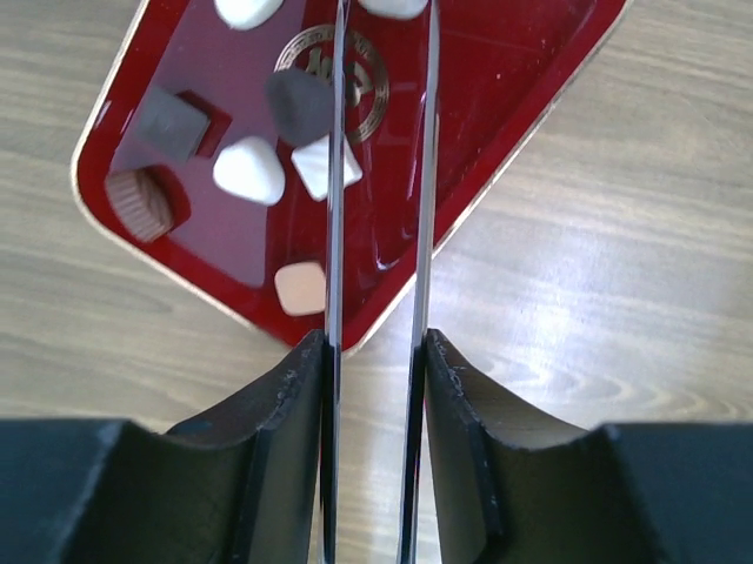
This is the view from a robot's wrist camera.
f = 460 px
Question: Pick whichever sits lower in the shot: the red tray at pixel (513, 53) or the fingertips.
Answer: the fingertips

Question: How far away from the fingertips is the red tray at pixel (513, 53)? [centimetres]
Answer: 15.2 cm

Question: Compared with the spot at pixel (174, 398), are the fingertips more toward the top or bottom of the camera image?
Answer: top

